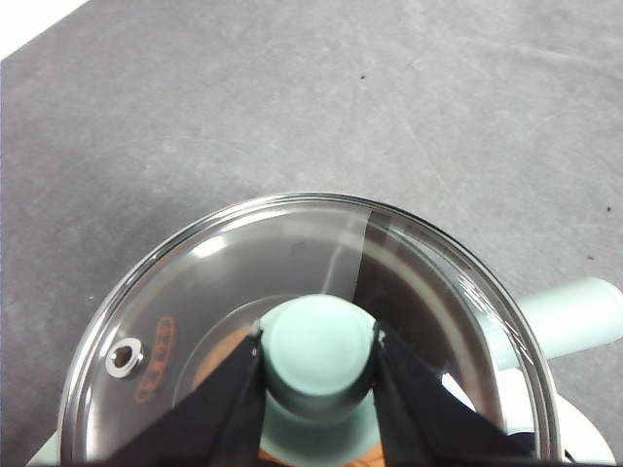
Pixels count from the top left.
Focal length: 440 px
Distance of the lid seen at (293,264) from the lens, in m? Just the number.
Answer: 0.180
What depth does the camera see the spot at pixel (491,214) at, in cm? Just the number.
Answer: 35.9
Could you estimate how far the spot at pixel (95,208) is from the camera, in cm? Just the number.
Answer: 34.6
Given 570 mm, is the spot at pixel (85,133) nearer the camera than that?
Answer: Yes.
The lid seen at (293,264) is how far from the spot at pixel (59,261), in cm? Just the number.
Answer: 23.1
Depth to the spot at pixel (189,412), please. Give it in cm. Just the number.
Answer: 8.0
